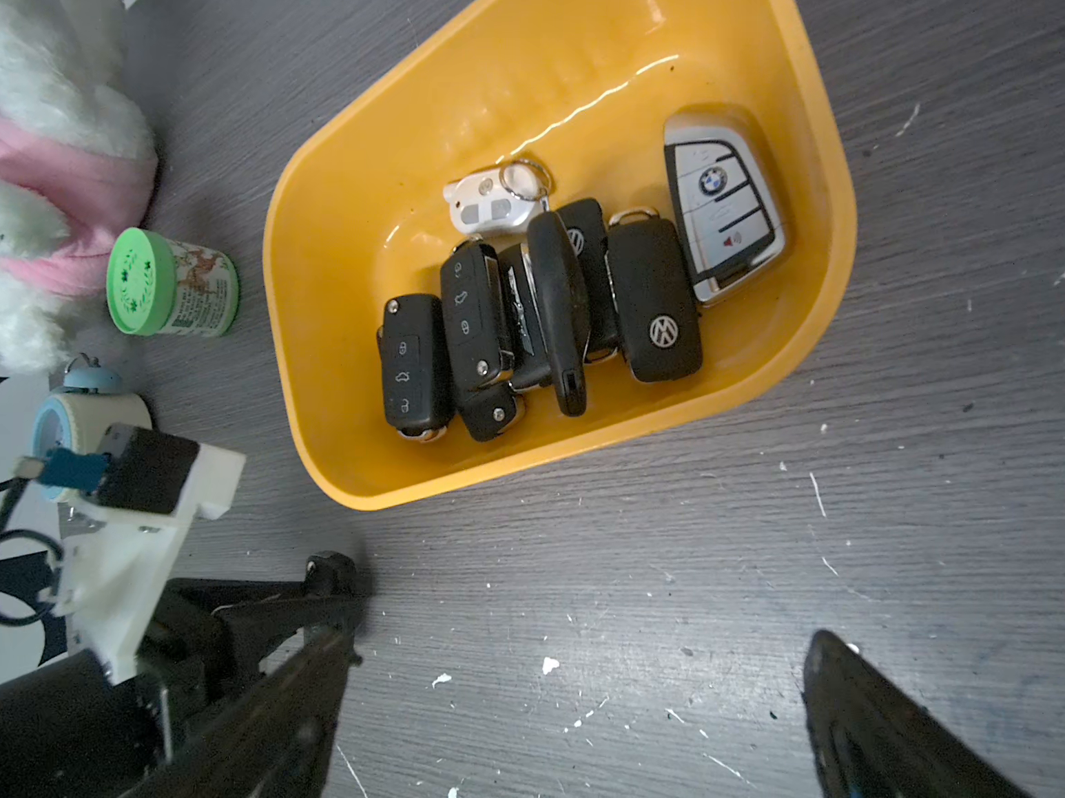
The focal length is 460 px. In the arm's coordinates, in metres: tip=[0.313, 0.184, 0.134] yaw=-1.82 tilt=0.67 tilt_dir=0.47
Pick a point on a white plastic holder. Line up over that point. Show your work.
White plastic holder: at (127, 565)
Going straight down, the gripper lands at: (720, 517)
Gap right in the picture: about -0.212 m
Gap up in the picture: about -0.017 m
Picture right, in the arm's axes = (cos(yaw), sin(yaw)) = (cos(-1.82), sin(-1.82)) = (-0.247, -0.969)
Picture up, in the arm's axes = (-sin(yaw), cos(yaw)) = (0.969, -0.247)
Move = gap right * picture right + gap up * picture up = -0.212 * (-0.247, -0.969) + (-0.017) * (0.969, -0.247) = (0.036, 0.210) m
Target = tip + move = (0.313, 0.184) + (0.036, 0.210) = (0.349, 0.394) m
Distance to move = sqrt(0.036^2 + 0.210^2) = 0.213 m
Lined up before moving (within 0.02 m)? 0.213 >= 0.02, so no
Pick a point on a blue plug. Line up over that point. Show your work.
Blue plug: at (69, 469)
Going straight down, the gripper lands at: (720, 517)
Gap right in the picture: about -0.221 m
Gap up in the picture: about 0.021 m
Picture right, in the arm's axes = (cos(yaw), sin(yaw)) = (cos(-1.82), sin(-1.82)) = (-0.247, -0.969)
Picture up, in the arm's axes = (-sin(yaw), cos(yaw)) = (0.969, -0.247)
Move = gap right * picture right + gap up * picture up = -0.221 * (-0.247, -0.969) + 0.021 * (0.969, -0.247) = (0.075, 0.209) m
Target = tip + move = (0.313, 0.184) + (0.075, 0.209) = (0.388, 0.393) m
Distance to move = sqrt(0.075^2 + 0.209^2) = 0.222 m
Lined up before moving (within 0.02 m)? 0.222 >= 0.02, so no
